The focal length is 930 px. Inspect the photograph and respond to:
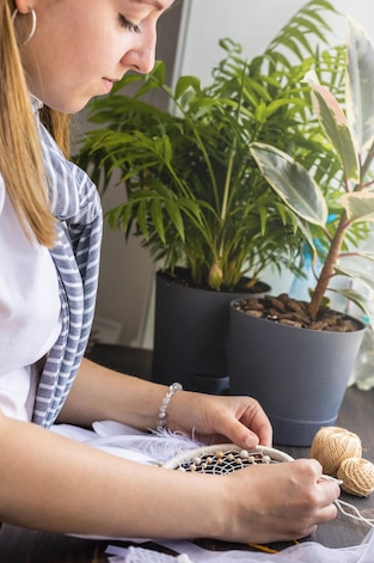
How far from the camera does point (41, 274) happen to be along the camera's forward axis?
0.92m

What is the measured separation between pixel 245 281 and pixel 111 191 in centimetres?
52

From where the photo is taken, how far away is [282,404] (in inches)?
51.8

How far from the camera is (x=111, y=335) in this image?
2.01 meters

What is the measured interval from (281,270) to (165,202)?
1.17 feet

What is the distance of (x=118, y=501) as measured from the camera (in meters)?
0.82

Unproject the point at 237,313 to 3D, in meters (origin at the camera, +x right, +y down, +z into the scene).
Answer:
(0.07, 0.05, 1.36)

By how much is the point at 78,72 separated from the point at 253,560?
50 centimetres

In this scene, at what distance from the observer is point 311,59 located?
155 cm

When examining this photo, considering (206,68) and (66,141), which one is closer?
(66,141)

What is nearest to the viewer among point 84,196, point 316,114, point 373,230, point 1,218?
point 1,218

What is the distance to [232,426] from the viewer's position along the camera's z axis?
43.6 inches

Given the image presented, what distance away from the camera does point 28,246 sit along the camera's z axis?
2.95 ft

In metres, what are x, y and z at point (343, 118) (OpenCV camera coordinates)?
(0.22, -0.22, 1.28)

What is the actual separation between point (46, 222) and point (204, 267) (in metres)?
0.70

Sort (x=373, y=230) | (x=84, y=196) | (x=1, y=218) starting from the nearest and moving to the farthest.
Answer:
(x=1, y=218), (x=84, y=196), (x=373, y=230)

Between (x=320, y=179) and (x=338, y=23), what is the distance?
14.5 inches

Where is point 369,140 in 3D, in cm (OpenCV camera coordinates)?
(26, -20, 132)

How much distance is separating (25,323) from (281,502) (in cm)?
30

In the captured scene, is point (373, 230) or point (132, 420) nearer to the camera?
point (132, 420)

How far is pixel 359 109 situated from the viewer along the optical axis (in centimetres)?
130

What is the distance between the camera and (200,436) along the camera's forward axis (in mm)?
1162

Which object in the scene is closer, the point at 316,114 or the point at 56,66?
the point at 56,66
